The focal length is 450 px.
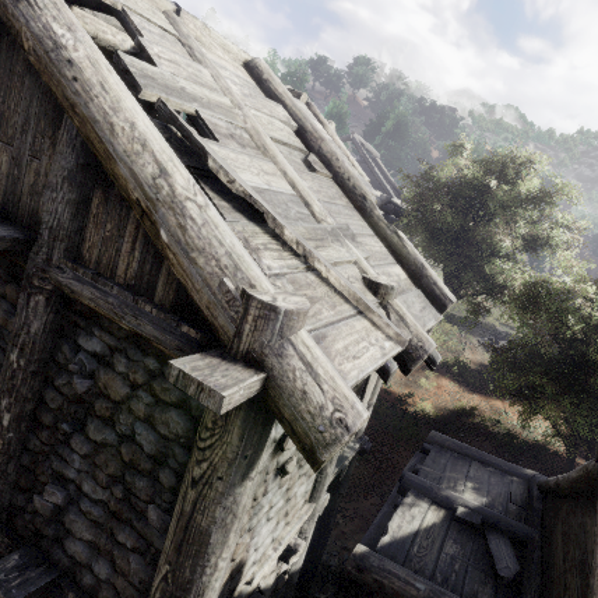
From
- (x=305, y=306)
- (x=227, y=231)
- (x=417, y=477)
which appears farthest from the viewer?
(x=417, y=477)

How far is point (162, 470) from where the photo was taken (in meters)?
4.13

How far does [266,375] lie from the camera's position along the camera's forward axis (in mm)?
3348

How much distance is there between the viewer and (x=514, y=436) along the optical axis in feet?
48.3

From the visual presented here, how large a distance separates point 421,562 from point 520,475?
395 centimetres

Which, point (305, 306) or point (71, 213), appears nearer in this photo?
point (305, 306)

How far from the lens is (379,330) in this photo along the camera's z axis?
16.5 feet

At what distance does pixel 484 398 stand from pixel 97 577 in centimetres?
1604

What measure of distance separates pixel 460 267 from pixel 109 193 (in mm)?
14749

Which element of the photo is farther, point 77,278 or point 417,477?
point 417,477

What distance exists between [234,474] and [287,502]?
7.00ft

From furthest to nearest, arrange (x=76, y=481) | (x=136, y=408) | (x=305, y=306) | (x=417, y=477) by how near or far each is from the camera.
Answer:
(x=417, y=477) → (x=76, y=481) → (x=136, y=408) → (x=305, y=306)

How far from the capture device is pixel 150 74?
520 centimetres

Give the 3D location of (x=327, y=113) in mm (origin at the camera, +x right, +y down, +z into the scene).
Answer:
(2654, -16275, 38528)

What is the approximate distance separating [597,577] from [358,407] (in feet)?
9.14

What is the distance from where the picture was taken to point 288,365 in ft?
11.0

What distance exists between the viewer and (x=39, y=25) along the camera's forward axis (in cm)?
430

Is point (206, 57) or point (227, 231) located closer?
point (227, 231)

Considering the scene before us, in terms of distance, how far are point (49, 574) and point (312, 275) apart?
3.79 metres

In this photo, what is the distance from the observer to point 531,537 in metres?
7.06

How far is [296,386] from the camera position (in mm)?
3302

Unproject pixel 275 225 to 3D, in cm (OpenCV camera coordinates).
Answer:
(-21, -75, 455)

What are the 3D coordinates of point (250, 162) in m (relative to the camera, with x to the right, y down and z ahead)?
(-0.57, -1.71, 5.62)
